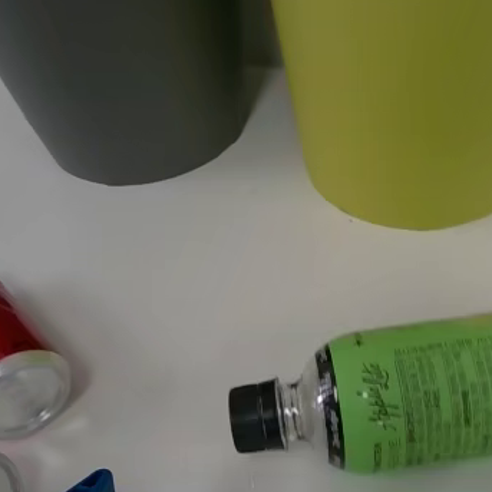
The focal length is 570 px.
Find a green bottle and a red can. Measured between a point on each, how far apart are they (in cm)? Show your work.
Green bottle: pixel (425, 393), depth ≈ 22.2 cm
Red can: pixel (20, 383), depth ≈ 26.5 cm
Gap in the image plane ≈ 18.4 cm
Depth gap = 26.5 − 22.2 = 4.3 cm
Total distance = √(gap in the image plane² + depth gap²) = √(18.4² + 4.3²) = 18.9 cm
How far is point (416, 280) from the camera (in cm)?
32.9
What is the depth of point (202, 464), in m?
0.268
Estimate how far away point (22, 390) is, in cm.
26.8
